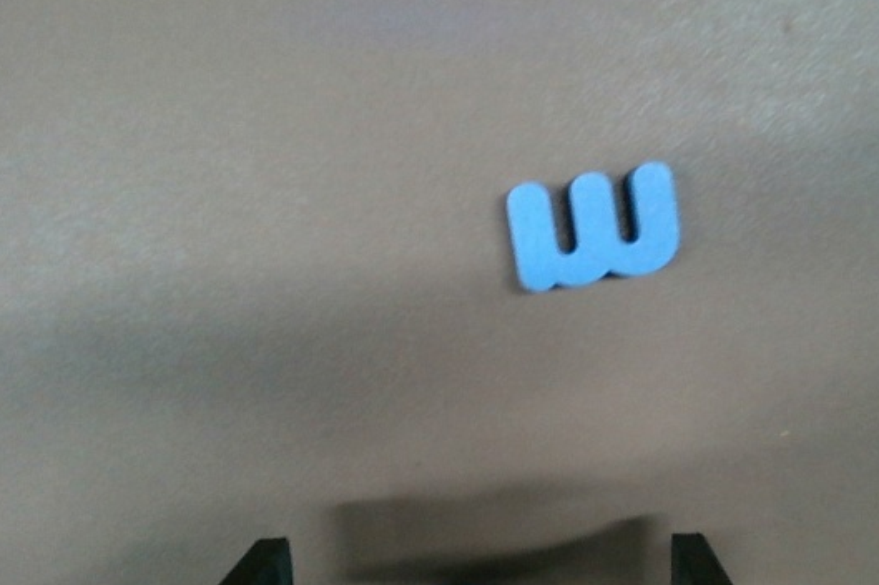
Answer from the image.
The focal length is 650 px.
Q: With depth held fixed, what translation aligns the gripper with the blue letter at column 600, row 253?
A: 28 millimeters right and 74 millimeters up, roughly.
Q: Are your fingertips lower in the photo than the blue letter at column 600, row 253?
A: Yes.
